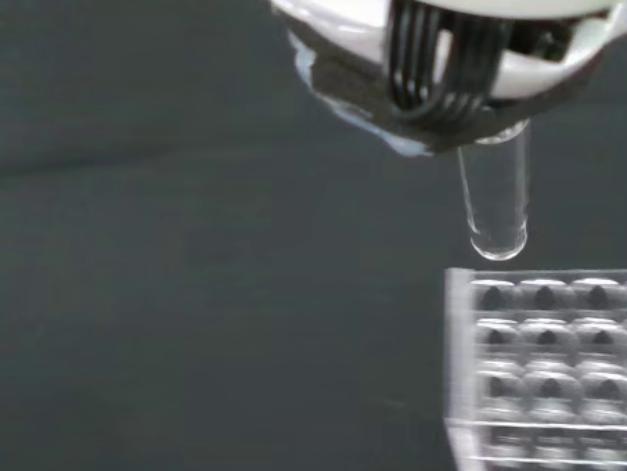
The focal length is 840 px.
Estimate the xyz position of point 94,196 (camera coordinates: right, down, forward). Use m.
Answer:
(-0.149, -0.027, 0.591)

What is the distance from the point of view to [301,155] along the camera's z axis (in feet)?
1.878

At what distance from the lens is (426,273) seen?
491mm

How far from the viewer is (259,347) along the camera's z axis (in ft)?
1.595

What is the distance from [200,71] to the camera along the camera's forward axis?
0.649m

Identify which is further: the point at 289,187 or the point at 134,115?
the point at 134,115

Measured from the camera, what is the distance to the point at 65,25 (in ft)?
2.364

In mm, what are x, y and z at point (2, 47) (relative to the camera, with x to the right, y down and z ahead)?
(-255, -154, 720)

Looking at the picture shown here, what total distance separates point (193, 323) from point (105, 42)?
0.968 feet

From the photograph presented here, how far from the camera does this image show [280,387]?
0.467m

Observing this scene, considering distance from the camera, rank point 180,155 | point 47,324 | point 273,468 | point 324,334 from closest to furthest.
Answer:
point 273,468 → point 324,334 → point 47,324 → point 180,155

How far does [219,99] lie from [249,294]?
18.0 cm

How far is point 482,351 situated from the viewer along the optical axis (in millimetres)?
437

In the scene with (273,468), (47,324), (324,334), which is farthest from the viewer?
(47,324)

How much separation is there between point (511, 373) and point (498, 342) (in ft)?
0.056

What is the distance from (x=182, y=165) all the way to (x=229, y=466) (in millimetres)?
228

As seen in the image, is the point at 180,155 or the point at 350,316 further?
the point at 180,155

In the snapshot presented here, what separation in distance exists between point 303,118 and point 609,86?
0.679 feet

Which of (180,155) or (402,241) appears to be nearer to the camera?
(402,241)

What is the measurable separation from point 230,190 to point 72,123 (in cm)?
15.3

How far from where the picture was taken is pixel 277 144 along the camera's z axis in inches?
22.98

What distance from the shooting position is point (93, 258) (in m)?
0.556

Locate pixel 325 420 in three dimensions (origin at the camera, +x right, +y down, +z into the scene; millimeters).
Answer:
(7, 99, 449)
